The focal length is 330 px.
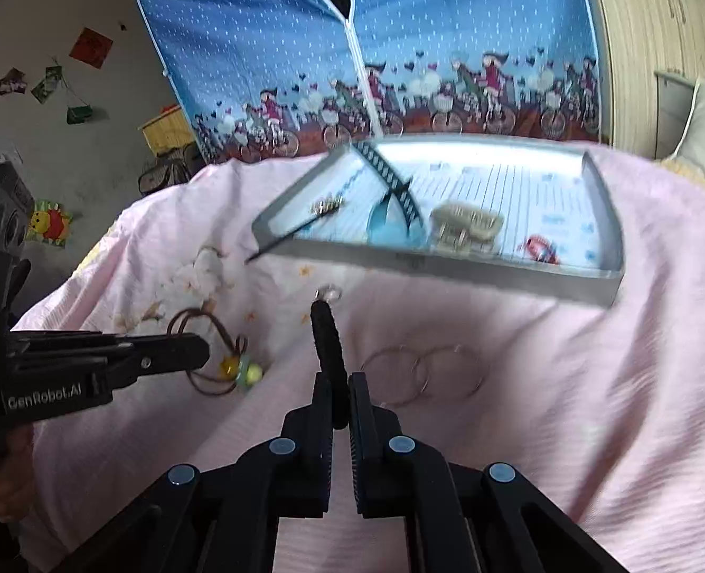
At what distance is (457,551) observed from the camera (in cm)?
4.0

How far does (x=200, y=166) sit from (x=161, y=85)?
4.678ft

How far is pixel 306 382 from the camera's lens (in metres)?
0.20

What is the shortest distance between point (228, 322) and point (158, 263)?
18.4 centimetres

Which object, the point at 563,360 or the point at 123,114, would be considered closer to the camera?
the point at 563,360

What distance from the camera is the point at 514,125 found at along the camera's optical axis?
2.692 ft

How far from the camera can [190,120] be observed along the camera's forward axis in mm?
1082

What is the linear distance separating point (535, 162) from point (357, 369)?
345 mm

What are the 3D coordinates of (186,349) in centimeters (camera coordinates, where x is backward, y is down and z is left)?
(-15.0, 3.2, 8.6)

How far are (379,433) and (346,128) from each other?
41.78 inches

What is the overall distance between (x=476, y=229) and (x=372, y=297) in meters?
0.10

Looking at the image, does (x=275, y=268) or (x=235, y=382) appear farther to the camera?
(x=275, y=268)

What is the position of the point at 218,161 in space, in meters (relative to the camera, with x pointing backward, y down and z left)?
(-1.209, -0.531, 0.556)

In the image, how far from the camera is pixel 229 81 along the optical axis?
930 mm

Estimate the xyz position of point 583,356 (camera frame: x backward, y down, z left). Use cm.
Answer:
(-16.4, 4.2, -14.7)

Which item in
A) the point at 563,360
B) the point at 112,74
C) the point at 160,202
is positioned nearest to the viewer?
the point at 563,360

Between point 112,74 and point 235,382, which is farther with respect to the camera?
point 112,74

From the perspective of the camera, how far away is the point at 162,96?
1880 mm

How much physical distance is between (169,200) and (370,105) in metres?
0.69

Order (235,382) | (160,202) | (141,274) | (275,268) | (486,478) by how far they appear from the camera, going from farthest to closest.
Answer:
(160,202), (141,274), (275,268), (235,382), (486,478)

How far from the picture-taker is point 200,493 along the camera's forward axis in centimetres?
5.6

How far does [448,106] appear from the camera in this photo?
83.9cm

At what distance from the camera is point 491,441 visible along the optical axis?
14.4cm
